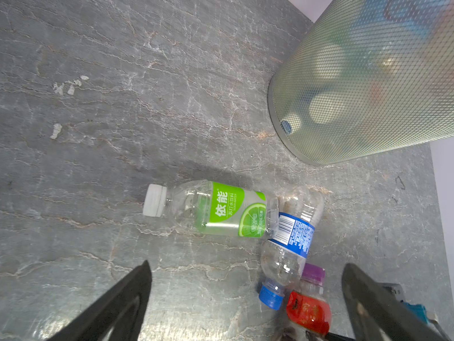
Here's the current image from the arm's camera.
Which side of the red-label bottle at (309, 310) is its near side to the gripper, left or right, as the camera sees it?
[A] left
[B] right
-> A
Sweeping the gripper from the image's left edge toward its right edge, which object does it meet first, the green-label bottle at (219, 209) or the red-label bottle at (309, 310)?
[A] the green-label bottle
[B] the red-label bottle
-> A
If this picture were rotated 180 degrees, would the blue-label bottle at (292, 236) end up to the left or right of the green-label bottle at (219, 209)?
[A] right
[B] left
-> B
